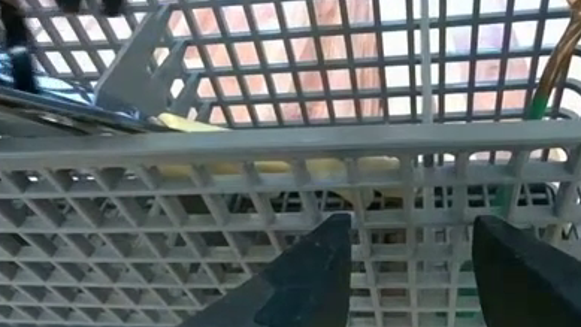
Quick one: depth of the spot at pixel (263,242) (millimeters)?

146mm

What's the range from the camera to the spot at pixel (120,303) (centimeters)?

18.2cm

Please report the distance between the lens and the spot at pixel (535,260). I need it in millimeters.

74mm

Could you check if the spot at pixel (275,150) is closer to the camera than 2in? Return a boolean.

false

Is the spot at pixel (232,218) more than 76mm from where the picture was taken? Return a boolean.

true

